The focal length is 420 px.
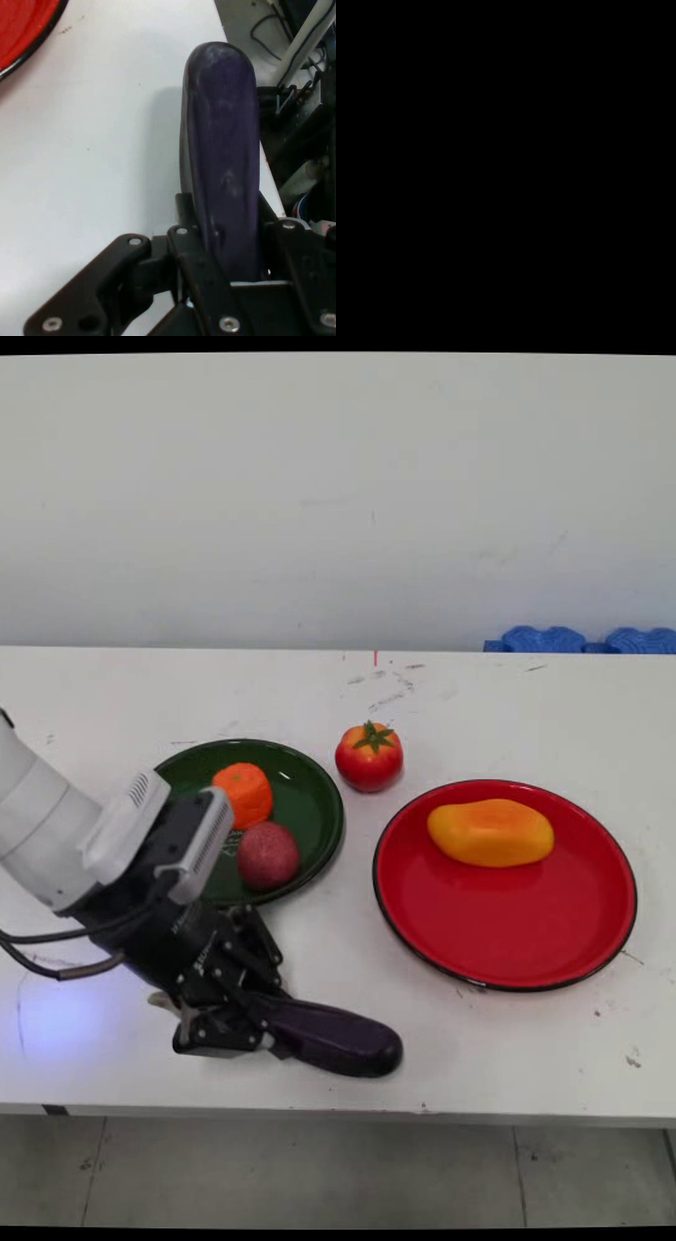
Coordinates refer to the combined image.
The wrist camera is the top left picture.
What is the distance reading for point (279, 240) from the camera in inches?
5.39

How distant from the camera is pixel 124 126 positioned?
0.797 feet

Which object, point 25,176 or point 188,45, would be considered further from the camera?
point 188,45

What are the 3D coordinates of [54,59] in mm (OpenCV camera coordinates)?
(-68, -65, 253)

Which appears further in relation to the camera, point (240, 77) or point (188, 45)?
point (188, 45)

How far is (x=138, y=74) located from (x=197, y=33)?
4.9 centimetres

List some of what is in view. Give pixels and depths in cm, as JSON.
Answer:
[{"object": "eggplant", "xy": [223, 161], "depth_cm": 17.0}]

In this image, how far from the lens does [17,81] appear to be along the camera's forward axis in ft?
0.800

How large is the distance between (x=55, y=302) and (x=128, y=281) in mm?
31

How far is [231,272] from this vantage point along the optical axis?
0.516 feet

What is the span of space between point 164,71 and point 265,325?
185 mm

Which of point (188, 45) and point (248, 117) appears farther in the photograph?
point (188, 45)

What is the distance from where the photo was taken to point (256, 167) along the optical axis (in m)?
0.173

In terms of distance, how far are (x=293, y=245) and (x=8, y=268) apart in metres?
0.137

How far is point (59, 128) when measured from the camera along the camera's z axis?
0.236 metres

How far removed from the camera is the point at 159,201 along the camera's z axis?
0.229 m

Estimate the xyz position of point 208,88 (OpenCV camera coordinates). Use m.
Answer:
(0.017, -0.033, 0.178)

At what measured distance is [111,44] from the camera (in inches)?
10.36
